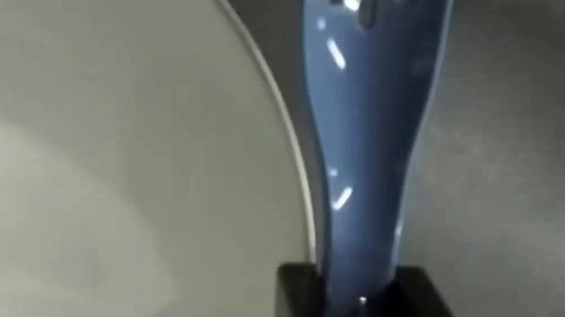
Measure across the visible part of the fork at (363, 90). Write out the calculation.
Actual span ≈ 2.3 cm
Edge pixels: (307, 81), (429, 102)
Apparent span = √((429 − 307)² + (102 − 81)²) = 124 px
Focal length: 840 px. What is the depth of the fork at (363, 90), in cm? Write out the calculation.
Depth = focal length × actual span / apparent span = 840 × 2.3 / 124 = 15.6 cm
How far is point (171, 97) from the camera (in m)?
0.191
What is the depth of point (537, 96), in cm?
28.1
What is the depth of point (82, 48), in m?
0.189
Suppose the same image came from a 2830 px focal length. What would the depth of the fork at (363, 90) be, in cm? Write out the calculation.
Depth = focal length × actual span / apparent span = 2830 × 2.3 / 124 = 52.5 cm
